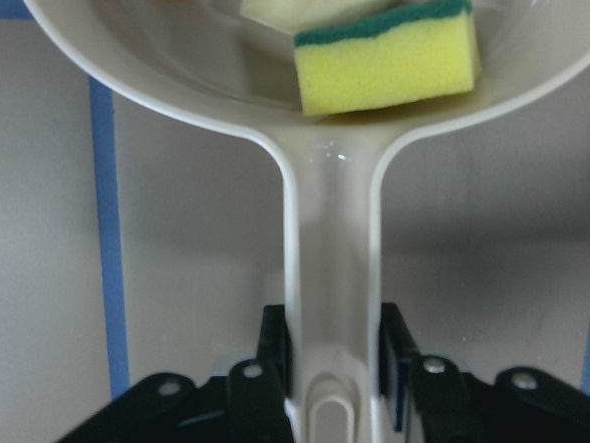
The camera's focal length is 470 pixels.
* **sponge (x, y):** 385,62
